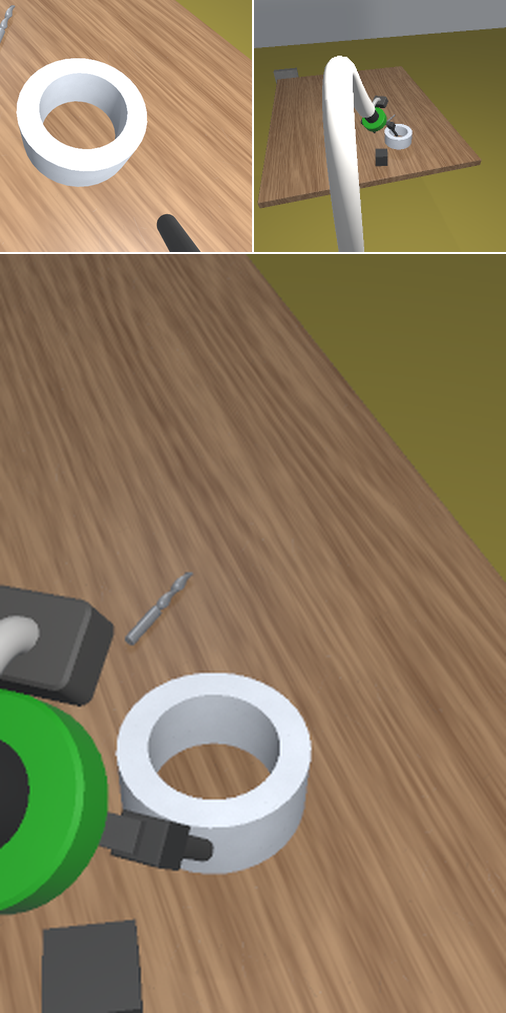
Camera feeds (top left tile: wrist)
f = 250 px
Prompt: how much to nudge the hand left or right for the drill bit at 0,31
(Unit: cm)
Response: left by 9.8 centimetres

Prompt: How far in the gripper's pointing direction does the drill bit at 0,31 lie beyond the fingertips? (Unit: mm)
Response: 181 millimetres

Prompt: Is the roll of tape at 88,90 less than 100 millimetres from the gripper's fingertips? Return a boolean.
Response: false

